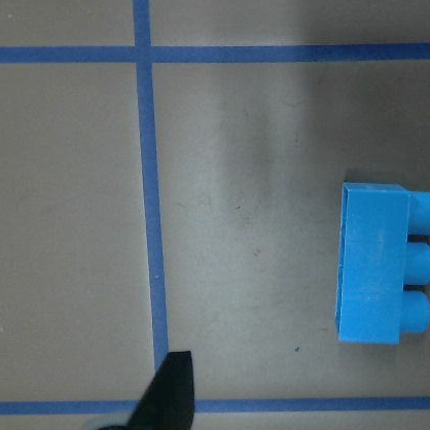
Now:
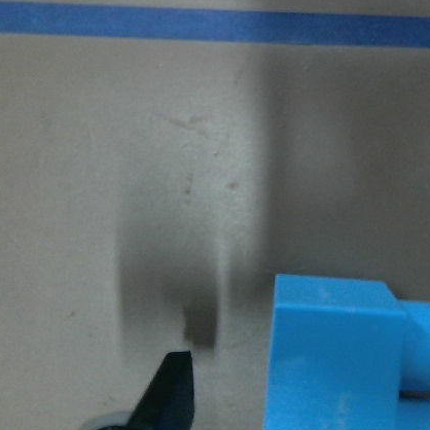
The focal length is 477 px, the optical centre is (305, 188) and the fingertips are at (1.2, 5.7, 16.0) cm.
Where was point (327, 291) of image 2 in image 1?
[370, 186]
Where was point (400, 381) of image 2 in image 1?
[409, 228]
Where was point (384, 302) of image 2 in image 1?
[399, 189]
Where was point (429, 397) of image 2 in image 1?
[423, 240]
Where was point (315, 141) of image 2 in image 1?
[352, 112]
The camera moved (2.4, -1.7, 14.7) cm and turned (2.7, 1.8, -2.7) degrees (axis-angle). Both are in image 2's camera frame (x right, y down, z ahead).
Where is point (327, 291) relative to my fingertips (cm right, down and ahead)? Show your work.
In image 1: (370, 186)
Lens distortion: small
With the camera's turn undone = (370, 186) rotated by (-2.7, -1.8, 2.7) degrees = (354, 211)
Disparity in y = 211 - 291 = -80 px
Pixels from centre = 211 - 188 = 23 px
Depth = (focal length * move down - pixels from centre * move ahead) / disparity = (477 * (-1.7) - 23 * 14.7) / (-80) = (-810.9 - 338.1) / (-80) = -1149 / (-80) = 14.4 cm
Right of the camera = (x - centre x) * depth / focal length = (327 - 305) * 14.4 / 477 = 0.7 cm
Down from the camera = (y - centre y) * depth / focal length = (291 - 188) * 14.4 / 477 = 3.1 cm
Offset = (right, down, depth) - fingertips = (0.7, 3.1, 14.4) - (1.2, 5.7, 16.0) = (-0.5, -2.6, -1.6) cm
If I closed now, would that point be between the fingertips? no
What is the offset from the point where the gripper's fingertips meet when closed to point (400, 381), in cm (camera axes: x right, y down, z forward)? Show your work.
In image 1: (409, 228)
Lens distortion: small
With the camera's turn undone = (409, 228) rotated by (-2.7, -1.8, 2.7) degrees = (391, 255)
Disparity in y = 255 - 381 = -126 px
Pixels from centre = 255 - 188 = 67 px
Depth = (focal length * move down - pixels from centre * move ahead) / disparity = (477 * (-1.7) - 67 * 14.7) / (-126) = (-810.9 - 984.9) / (-126) = -1795.8 / (-126) = 14.3 cm
Right of the camera = (x - centre x) * depth / focal length = (400 - 305) * 14.3 / 477 = 2.8 cm
Down from the camera = (y - centre y) * depth / focal length = (381 - 188) * 14.3 / 477 = 5.8 cm
Offset = (right, down, depth) - fingertips = (2.8, 5.8, 14.3) - (1.2, 5.7, 16.0) = (1.6, 0.1, -1.7) cm
If I closed now, would that point be between the fingertips? yes
